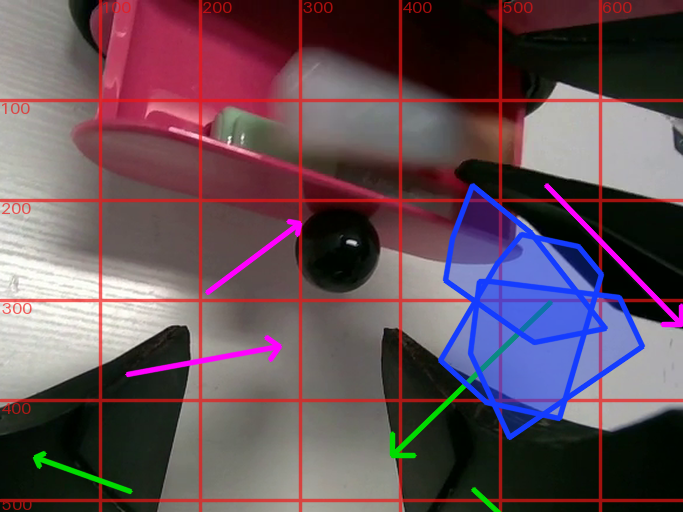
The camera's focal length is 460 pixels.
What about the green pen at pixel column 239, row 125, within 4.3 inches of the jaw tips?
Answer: yes
